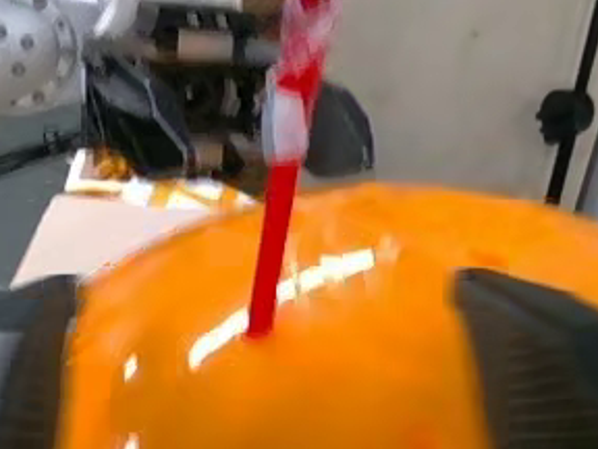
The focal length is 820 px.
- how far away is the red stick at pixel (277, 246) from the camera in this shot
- 138 mm
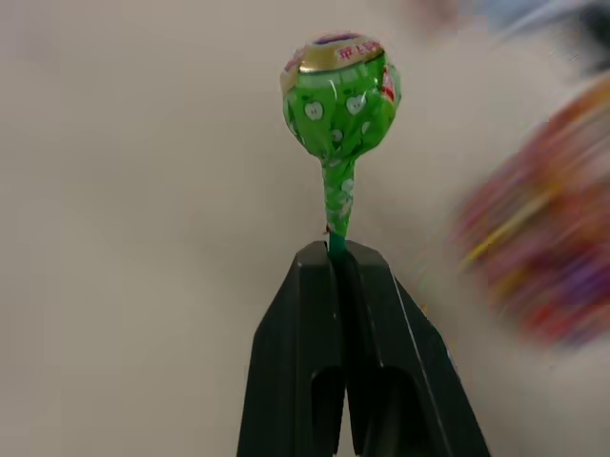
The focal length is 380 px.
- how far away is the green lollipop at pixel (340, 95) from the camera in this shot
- 80 mm
